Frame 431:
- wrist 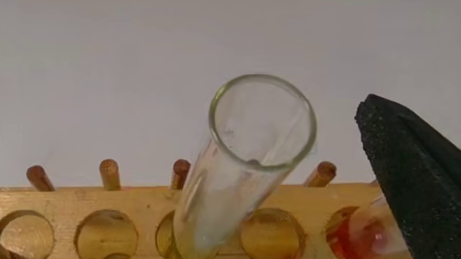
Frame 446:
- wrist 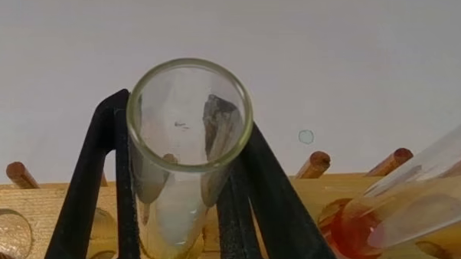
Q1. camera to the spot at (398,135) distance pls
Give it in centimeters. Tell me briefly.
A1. Around 30.3 centimeters.

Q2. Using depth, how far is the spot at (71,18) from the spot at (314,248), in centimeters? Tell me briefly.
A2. Straight line: 27.5 centimeters.

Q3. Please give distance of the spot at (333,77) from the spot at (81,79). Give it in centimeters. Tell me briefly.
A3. Around 15.3 centimeters, point to point.

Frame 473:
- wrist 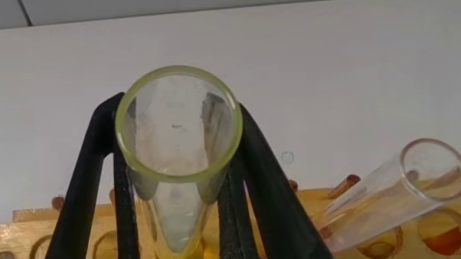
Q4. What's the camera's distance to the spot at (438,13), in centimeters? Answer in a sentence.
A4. It's roughly 41.8 centimeters from the lens.

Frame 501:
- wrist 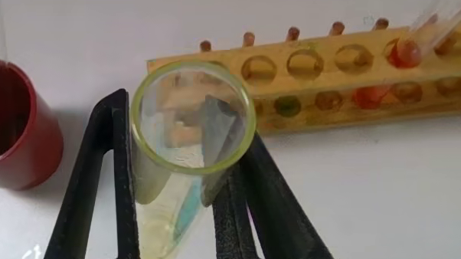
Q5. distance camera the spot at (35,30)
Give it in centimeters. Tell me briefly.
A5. 44.3 centimeters.

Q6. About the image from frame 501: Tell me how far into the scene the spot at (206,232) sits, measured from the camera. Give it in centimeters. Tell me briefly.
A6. About 38.3 centimeters from the camera.

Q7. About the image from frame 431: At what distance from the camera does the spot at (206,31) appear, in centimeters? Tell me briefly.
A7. 33.6 centimeters from the camera.

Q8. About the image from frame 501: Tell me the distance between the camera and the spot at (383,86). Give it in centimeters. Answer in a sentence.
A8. It's about 38.3 centimeters away.

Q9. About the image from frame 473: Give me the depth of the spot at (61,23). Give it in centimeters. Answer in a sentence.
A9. That's 38.9 centimeters.

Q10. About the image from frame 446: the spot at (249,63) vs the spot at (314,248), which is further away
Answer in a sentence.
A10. The spot at (249,63) is the more distant one.

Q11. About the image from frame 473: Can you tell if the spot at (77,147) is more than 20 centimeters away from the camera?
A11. Yes.

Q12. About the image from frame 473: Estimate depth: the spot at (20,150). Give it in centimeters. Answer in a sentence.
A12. It's about 34.4 centimeters away.

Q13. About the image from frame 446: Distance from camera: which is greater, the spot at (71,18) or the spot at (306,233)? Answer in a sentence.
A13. The spot at (71,18) is the more distant one.

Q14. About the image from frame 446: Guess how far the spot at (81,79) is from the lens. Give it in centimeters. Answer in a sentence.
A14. The depth is 29.7 centimeters.

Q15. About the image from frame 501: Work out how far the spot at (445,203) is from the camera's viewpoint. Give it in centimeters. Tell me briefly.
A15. Roughly 39.8 centimeters.

